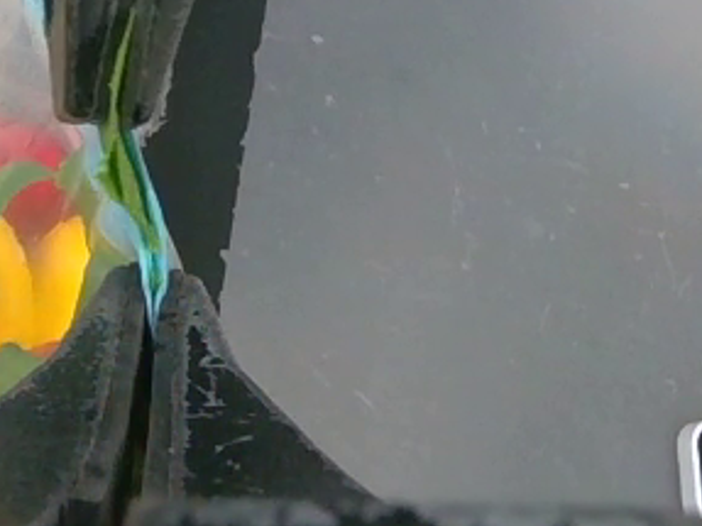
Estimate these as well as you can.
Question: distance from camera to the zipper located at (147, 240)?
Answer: roughly 14.0 centimeters

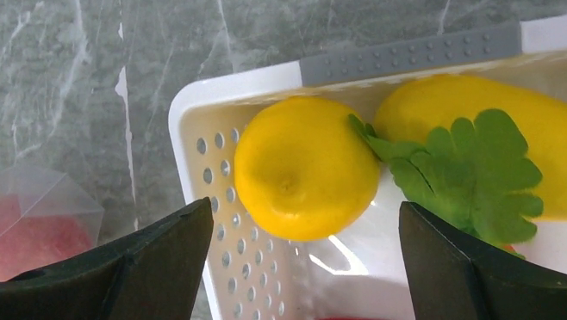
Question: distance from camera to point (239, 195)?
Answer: roughly 18.8 centimeters

